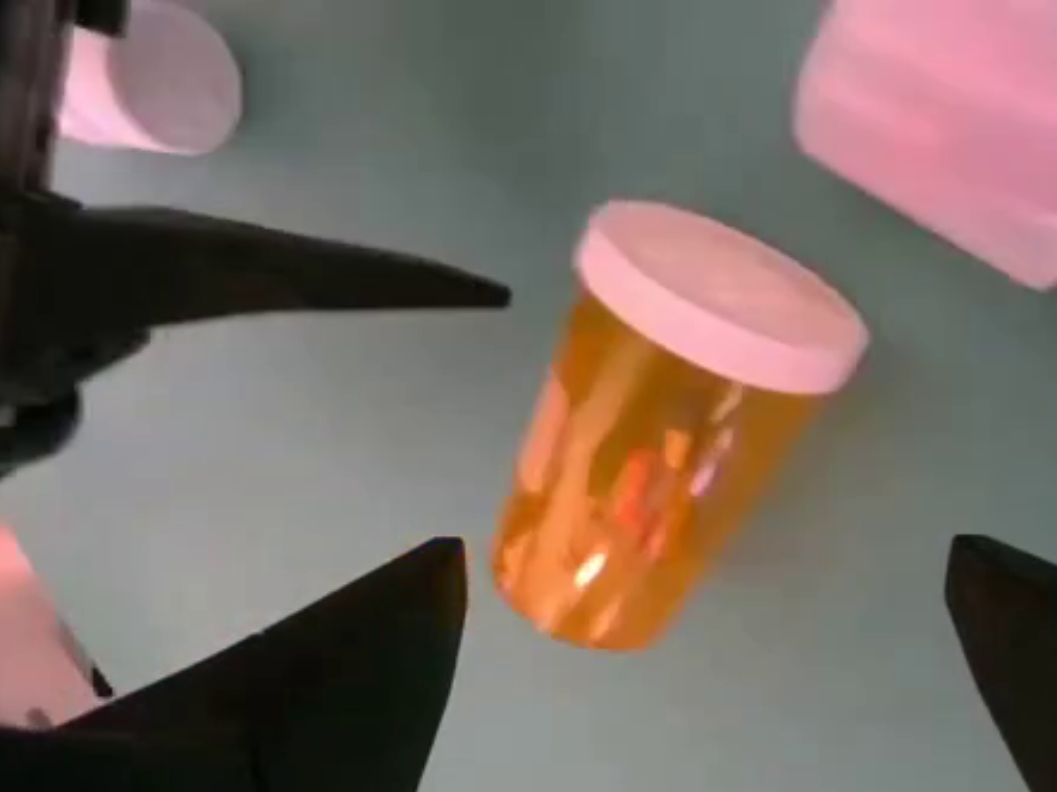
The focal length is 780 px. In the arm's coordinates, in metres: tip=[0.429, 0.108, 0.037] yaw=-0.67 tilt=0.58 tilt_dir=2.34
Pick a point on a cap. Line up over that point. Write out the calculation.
Cap: pixel (709, 289)
Going straight down, the gripper lands at: (812, 476)
Gap right in the picture ~ -0.006 m
Gap up in the picture ~ 0.037 m
Picture right, in the arm's axes = (cos(yaw), sin(yaw)) = (cos(-0.67), sin(-0.67)) = (0.784, -0.621)
Picture up, in the arm's axes = (-sin(yaw), cos(yaw)) = (0.621, 0.784)
Move = gap right * picture right + gap up * picture up = -0.006 * (0.784, -0.621) + 0.037 * (0.621, 0.784) = (0.018, 0.033) m
New position = tip + move = (0.429, 0.108) + (0.018, 0.033) = (0.447, 0.141) m
Distance to move = sqrt(0.018**2 + 0.033**2) = 0.038 m
Lined up before moving (within 0.02 m)? 0.038 >= 0.02, so no
